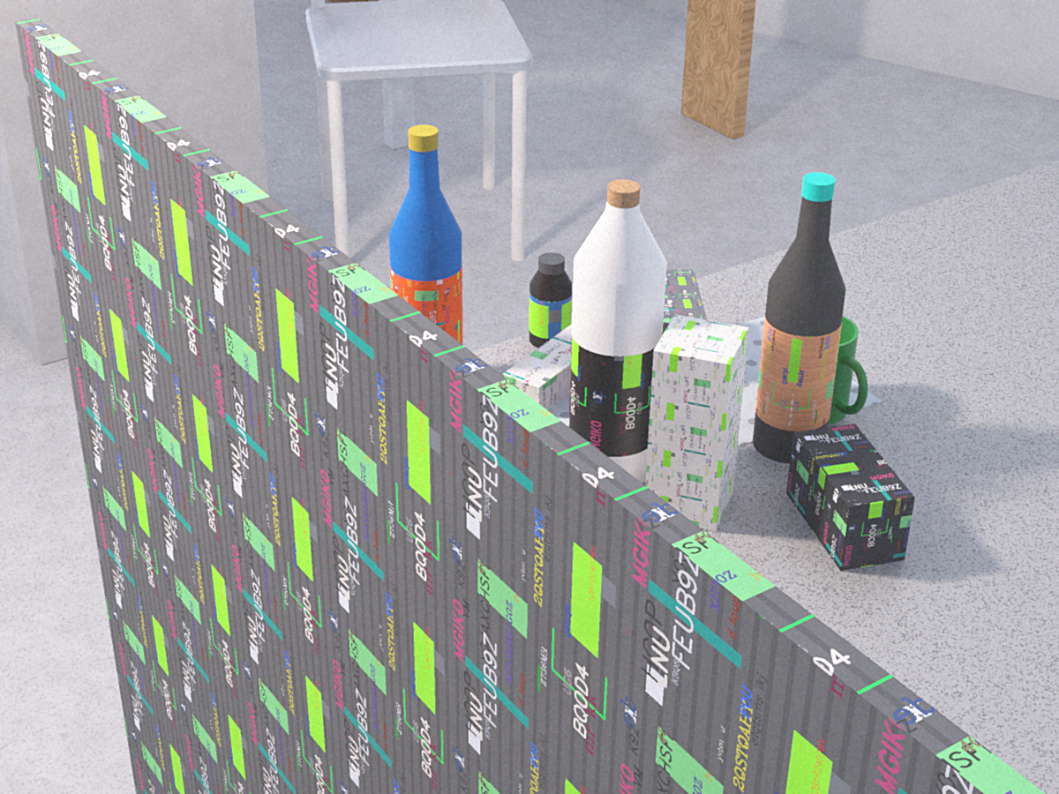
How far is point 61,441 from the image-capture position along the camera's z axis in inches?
115.29

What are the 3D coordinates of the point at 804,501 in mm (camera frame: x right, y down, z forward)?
(267, 102, 1590)

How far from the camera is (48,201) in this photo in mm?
1482

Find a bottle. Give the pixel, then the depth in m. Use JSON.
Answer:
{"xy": [549, 299], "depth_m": 1.839}

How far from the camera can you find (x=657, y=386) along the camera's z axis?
1517mm

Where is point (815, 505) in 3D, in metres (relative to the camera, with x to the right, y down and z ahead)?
(0.274, 0.104, 1.563)

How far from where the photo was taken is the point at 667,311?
1.79m

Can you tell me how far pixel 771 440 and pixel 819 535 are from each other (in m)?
0.14

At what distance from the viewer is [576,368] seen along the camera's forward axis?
1.59 m

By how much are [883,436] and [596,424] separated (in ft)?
1.10

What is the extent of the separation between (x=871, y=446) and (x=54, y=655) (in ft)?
4.56

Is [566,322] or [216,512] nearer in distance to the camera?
[216,512]

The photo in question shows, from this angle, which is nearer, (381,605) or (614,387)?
(381,605)

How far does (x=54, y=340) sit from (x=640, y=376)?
1.88 meters

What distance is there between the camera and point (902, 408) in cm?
177.6

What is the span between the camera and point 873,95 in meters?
4.43

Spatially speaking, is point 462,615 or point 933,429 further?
point 933,429

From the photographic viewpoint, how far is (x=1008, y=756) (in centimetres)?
132.1
